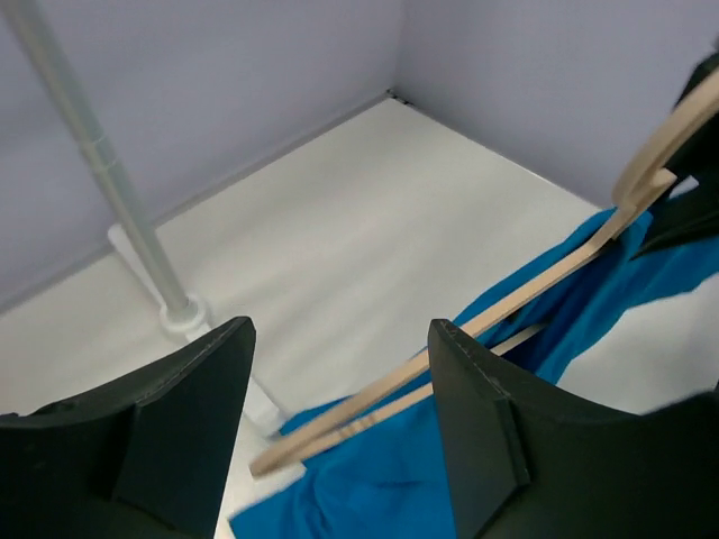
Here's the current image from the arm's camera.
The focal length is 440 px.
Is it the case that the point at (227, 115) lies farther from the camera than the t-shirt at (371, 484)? Yes.
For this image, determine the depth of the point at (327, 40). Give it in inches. I'd say 27.8 in.
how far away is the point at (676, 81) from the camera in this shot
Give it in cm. About 60.5 cm from the camera.
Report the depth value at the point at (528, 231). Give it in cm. About 69.0 cm.
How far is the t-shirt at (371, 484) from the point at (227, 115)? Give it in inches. Approximately 21.4 in.
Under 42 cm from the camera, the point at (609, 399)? No.
